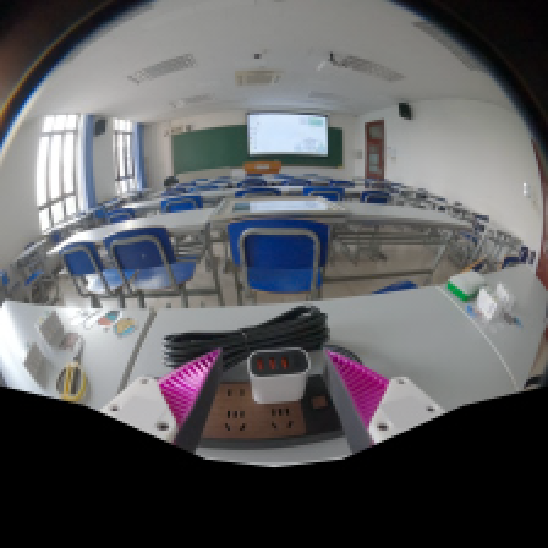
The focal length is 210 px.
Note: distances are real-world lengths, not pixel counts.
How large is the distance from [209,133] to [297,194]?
17.720ft

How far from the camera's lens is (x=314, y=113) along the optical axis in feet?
17.579

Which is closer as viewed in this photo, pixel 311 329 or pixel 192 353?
pixel 192 353

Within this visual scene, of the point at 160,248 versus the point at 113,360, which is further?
the point at 160,248

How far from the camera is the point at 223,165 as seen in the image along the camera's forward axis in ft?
19.146

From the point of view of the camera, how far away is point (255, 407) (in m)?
0.169

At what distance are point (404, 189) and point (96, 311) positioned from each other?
15.359ft

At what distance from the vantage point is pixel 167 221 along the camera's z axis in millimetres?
962

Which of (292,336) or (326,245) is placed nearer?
(292,336)

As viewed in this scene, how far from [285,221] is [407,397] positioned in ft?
2.318

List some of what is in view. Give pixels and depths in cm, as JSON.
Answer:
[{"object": "lit screen", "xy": [287, 135], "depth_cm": 561.9}, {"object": "white charger", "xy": [277, 370], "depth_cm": 15.5}, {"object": "brown power strip", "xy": [258, 424], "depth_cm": 15.2}, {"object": "white desk", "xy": [417, 331], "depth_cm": 28.2}]

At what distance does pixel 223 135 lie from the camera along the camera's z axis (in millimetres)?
5393

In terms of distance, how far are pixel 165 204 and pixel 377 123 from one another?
6188 millimetres

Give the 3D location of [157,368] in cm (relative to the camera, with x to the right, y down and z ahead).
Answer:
(-15.6, 12.8, 23.5)

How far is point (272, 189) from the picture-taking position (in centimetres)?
161.0

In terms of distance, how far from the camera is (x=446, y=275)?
78.91 inches

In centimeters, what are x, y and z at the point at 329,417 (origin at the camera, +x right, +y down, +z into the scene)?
(4.9, 13.0, 15.6)

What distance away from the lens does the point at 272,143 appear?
18.658 ft
